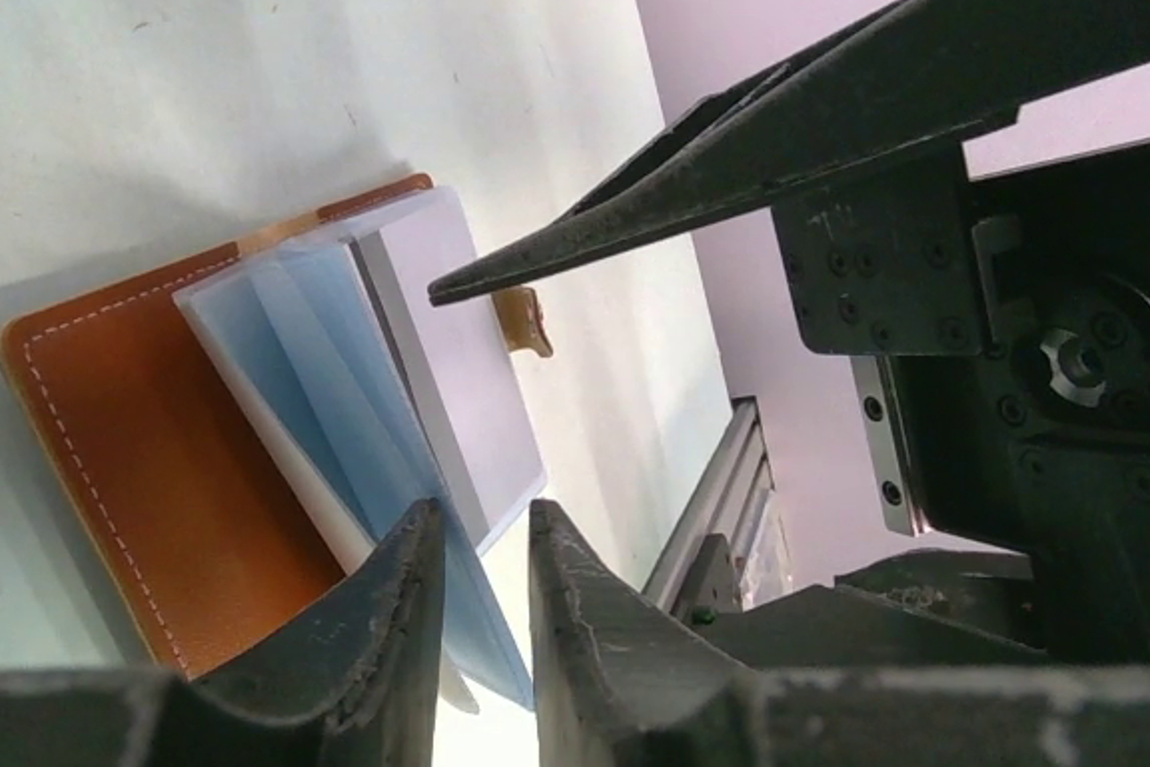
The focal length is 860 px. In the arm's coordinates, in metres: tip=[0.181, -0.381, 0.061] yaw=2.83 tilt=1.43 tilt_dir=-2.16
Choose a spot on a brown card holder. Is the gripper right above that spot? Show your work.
Brown card holder: pixel (210, 548)
Going straight down, the gripper lands at: (276, 548)
Error right in the image ≈ -0.015 m
Error up in the image ≈ -0.003 m
Image right, in the arm's axes = (cos(yaw), sin(yaw)) = (cos(2.83), sin(2.83)) = (-0.952, 0.307)
Image up, in the arm's axes = (-sin(yaw), cos(yaw)) = (-0.307, -0.952)
Move = error right × image right + error up × image up = -0.015 × (-0.952, 0.307) + (-0.003) × (-0.307, -0.952) = (0.015, -0.002) m
New position = tip + move = (0.181, -0.381) + (0.015, -0.002) = (0.196, -0.383) m
Distance to move = √(0.015² + (-0.002)²) = 0.015 m
Lined up (within 0.02 m)? 0.015 < 0.02, so yes
